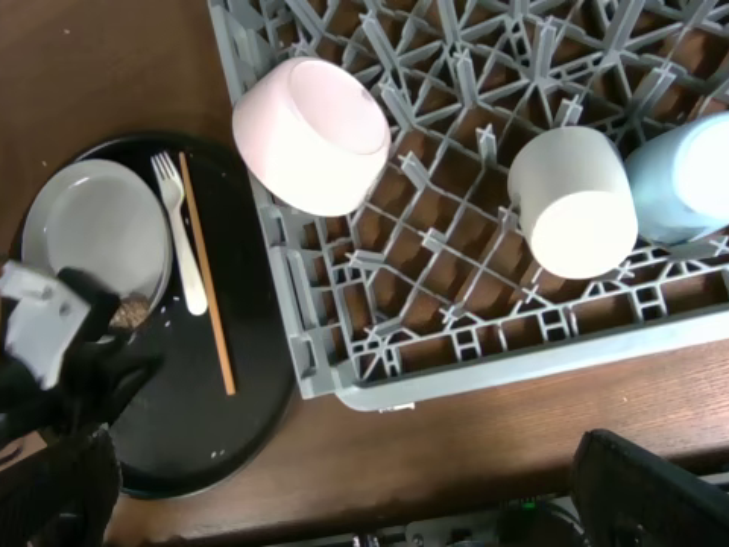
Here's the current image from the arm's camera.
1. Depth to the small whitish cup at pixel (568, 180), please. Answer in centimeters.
28.0 cm, roughly.
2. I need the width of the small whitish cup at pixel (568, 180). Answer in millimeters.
Approximately 63 mm.
